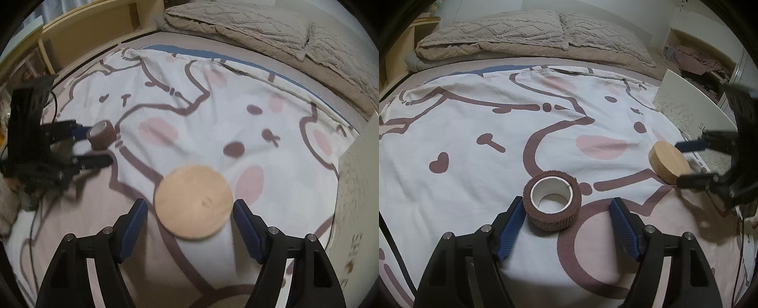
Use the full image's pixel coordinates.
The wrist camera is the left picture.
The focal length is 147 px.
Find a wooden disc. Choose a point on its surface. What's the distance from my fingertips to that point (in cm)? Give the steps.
Where the fingertips would meet: at (191, 203), depth ≈ 12.9 cm
Wooden disc: at (193, 201), depth ≈ 11.8 cm
Ahead = object depth − fingertip depth = 11.8 − 12.9 = -1.1 cm
Right of the fingertips ≈ 0.1 cm
Down from the fingertips ≈ -0.4 cm
Straight-line distance = √(ahead² + right² + down²) = √((-1.1)² + 0.1² + (-0.4)²) = 1.2 cm
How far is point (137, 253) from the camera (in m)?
0.11
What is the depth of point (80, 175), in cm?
15.1
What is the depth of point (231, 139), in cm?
16.8
